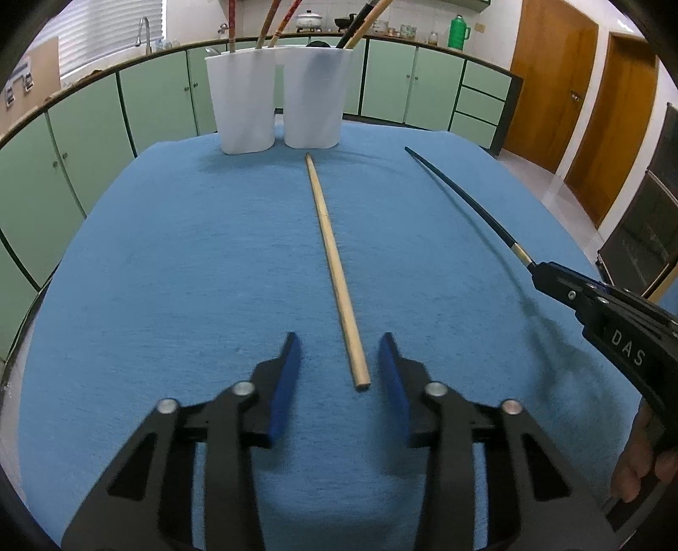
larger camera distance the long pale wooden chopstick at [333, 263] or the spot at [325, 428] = The long pale wooden chopstick at [333, 263]
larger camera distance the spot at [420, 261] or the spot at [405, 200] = The spot at [405, 200]
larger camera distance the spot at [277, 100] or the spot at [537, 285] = The spot at [277, 100]
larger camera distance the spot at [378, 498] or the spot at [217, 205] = The spot at [217, 205]
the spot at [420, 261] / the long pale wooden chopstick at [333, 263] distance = 0.059 m
